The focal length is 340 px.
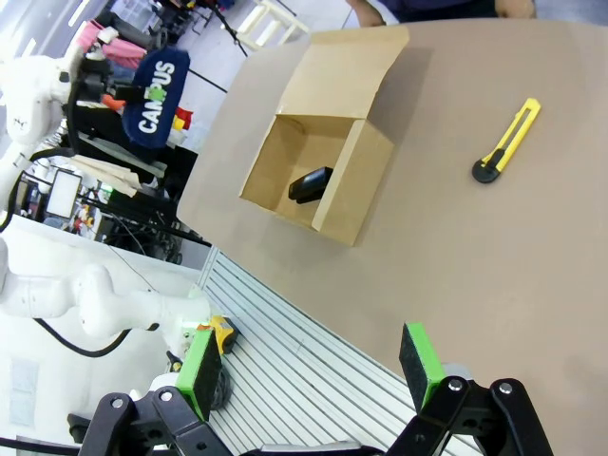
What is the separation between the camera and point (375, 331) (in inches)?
18.66

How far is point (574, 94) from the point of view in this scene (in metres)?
0.335

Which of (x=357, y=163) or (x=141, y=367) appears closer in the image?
(x=357, y=163)

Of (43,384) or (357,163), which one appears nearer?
(357,163)

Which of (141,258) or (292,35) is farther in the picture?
(292,35)

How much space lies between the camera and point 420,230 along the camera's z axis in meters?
0.467

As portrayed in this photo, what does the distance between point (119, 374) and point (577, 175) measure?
8.053 feet

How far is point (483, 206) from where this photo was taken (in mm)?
409

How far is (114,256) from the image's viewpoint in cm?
185.8

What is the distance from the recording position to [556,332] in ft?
0.992

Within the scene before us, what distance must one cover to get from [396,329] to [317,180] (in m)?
0.275

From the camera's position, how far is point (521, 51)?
40.4 centimetres

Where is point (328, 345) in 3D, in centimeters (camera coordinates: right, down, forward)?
(4.9, 22.7, 68.4)

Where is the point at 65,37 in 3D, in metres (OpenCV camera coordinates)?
(-4.580, -3.778, 4.643)

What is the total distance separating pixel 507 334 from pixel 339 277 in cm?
27.7

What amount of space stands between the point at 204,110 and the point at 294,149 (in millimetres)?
3223

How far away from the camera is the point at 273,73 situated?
34.97 inches
